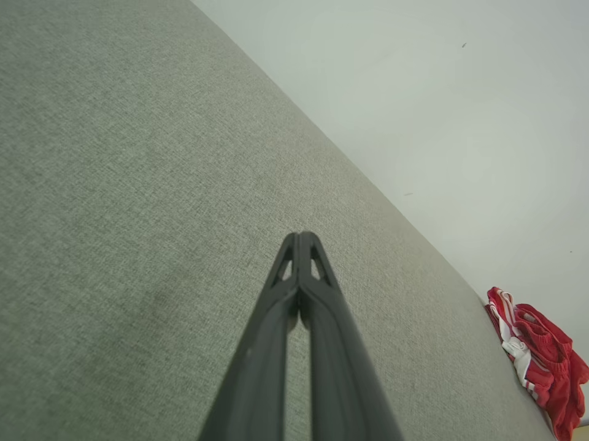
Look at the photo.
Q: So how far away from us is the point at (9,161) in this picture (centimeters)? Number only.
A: 12.1
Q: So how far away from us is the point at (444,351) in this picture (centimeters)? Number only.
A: 29.3
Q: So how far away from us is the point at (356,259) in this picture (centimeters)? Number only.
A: 26.1
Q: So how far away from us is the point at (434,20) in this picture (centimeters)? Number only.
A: 45.4
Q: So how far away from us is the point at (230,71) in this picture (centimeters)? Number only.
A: 29.4
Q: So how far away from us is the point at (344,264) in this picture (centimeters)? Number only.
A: 24.5
